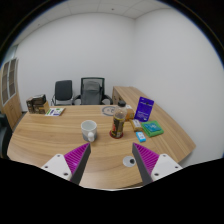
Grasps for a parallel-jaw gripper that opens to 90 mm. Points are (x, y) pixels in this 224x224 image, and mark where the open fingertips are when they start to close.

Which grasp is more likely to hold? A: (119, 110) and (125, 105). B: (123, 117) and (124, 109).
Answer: A

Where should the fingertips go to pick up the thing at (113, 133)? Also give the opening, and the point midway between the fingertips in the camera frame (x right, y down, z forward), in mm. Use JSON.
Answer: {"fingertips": [[114, 106], [127, 107]], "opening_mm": 70, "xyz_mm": [45, -23, 449]}

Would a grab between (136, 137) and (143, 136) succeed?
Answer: Yes

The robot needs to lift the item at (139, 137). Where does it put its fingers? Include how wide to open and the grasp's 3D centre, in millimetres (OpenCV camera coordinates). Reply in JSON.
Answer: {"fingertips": [[134, 138], [145, 135]], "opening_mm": 89, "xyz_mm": [183, 169, 541]}

